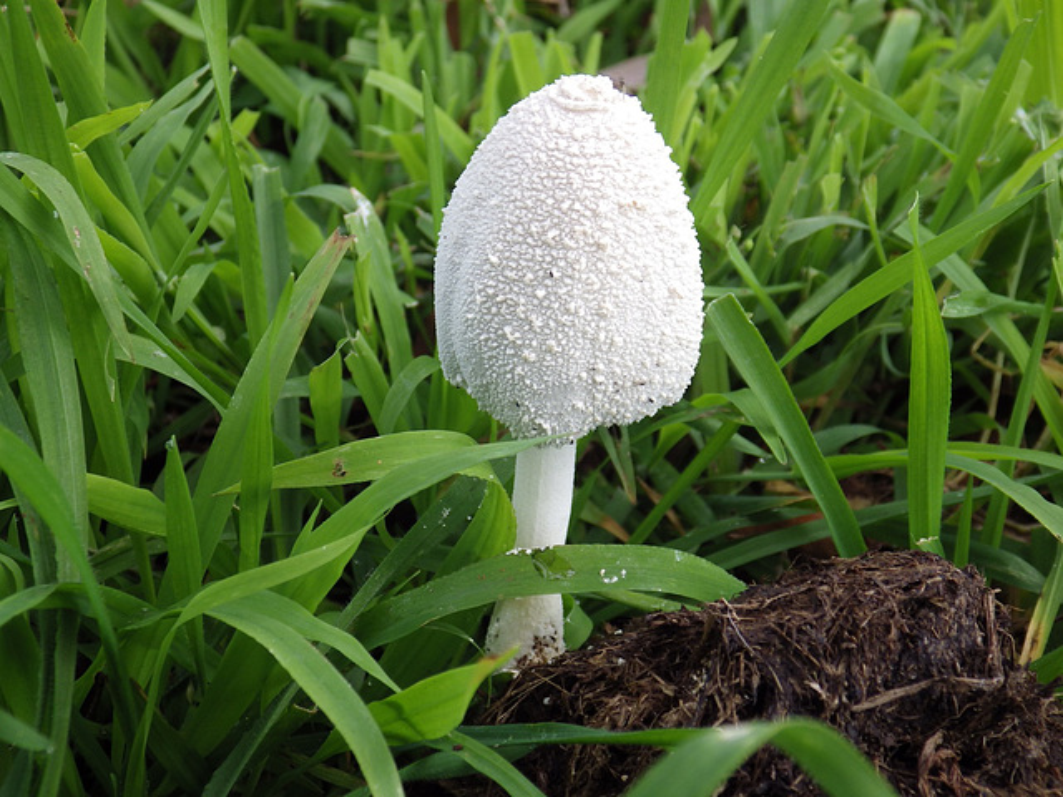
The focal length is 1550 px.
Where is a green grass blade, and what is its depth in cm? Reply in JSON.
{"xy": [545, 581], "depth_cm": 18.7}
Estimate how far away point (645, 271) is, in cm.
18.3
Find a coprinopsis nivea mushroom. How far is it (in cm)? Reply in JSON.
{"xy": [565, 299], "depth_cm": 18.1}
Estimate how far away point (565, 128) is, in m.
0.182
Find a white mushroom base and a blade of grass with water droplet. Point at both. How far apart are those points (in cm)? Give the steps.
White mushroom base: pixel (537, 532), depth: about 20.3 cm
Blade of grass with water droplet: pixel (927, 405), depth: about 20.1 cm
Difference across the image: about 5.3 cm
Depth difference = 20.3 - 20.1 = 0.2 cm
Total distance = sqrt(difference across the image^2 + depth difference^2) = sqrt(5.3^2 + 0.2^2) = 5.3 cm
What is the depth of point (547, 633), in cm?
20.6
